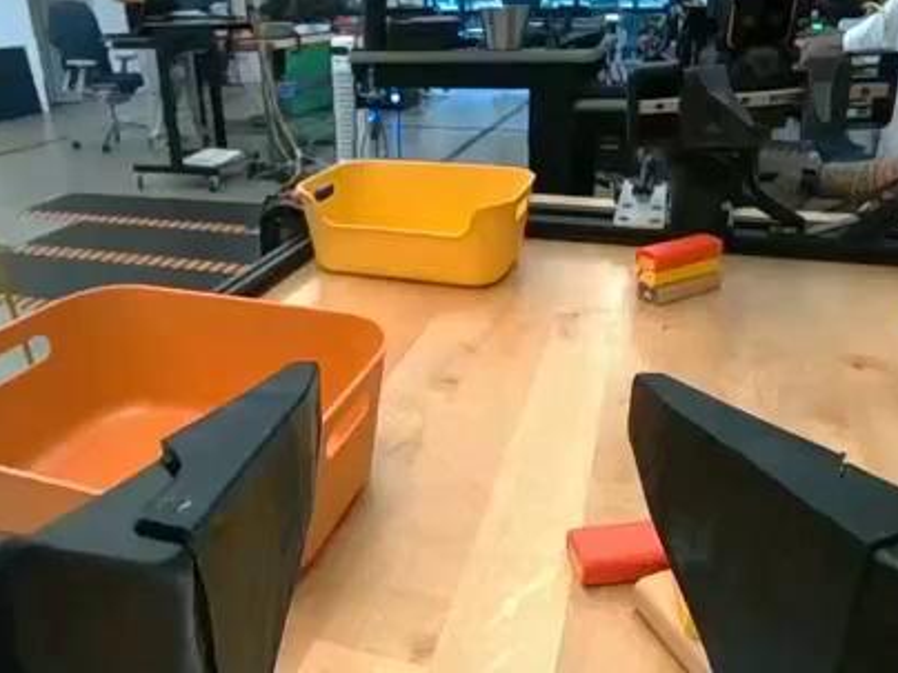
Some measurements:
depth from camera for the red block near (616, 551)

Looks like 31.3 centimetres.

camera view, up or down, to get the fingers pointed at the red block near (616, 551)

Head down to aim at the red block near (616, 551).

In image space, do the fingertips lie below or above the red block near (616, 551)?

The fingertips appear above the red block near (616, 551) in the picture.

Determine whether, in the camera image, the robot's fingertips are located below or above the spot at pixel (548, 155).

In the camera image, the robot's fingertips are below the spot at pixel (548, 155).

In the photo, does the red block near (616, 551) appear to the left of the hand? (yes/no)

no

